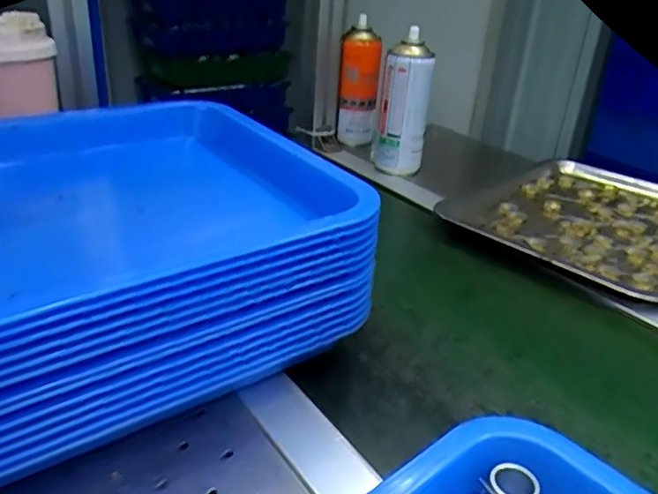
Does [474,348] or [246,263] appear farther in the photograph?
[474,348]

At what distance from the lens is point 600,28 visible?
5.629 ft

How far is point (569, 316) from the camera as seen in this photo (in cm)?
49.4

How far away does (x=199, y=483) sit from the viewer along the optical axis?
320mm

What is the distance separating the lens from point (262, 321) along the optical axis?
0.344 meters

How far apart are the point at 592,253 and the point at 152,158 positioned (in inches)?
17.52

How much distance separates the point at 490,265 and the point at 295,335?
0.275 m

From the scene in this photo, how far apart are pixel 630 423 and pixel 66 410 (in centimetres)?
35.1

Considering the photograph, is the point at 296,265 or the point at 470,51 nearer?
the point at 296,265

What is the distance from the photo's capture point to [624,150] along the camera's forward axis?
5.696 ft

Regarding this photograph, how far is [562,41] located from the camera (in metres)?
1.815

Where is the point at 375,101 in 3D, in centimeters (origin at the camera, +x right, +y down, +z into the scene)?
(6.8, -21.4, 84.8)

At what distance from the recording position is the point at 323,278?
0.359 meters

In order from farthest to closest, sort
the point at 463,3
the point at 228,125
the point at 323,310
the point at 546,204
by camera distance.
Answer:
the point at 463,3 > the point at 546,204 > the point at 228,125 > the point at 323,310

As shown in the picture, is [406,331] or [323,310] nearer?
[323,310]

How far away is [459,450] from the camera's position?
0.307 m

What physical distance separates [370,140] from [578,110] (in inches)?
48.29

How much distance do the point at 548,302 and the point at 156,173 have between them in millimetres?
391

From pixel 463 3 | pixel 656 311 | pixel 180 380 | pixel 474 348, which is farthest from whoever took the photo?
pixel 463 3

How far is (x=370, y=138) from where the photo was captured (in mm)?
856

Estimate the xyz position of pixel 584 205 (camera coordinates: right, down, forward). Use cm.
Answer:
(30.9, -5.0, 69.7)

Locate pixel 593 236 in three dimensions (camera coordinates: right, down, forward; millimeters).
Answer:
(285, -11, 622)

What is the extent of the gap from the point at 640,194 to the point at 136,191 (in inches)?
24.27
